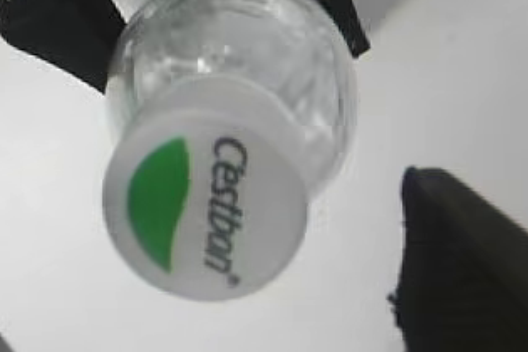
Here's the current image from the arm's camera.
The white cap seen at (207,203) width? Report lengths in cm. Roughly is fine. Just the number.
3
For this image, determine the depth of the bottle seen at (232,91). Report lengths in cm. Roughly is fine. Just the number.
13
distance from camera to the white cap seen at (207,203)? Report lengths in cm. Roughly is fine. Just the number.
12
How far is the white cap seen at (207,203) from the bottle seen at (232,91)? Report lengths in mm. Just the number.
19
